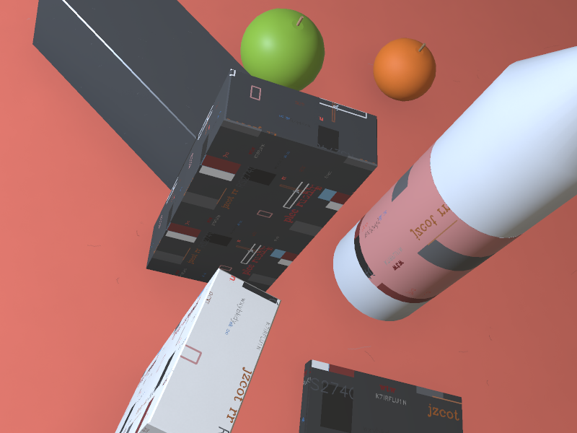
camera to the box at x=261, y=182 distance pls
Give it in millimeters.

436 mm.

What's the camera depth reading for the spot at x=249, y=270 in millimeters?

534 mm.

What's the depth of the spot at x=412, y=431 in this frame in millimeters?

548 mm.

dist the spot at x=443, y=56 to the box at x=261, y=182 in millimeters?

447 mm.

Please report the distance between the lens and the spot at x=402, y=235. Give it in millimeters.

519 mm.

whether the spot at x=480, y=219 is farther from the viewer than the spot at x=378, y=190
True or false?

False.

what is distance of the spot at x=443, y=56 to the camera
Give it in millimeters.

807 mm.

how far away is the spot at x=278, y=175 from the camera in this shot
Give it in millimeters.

429 mm.

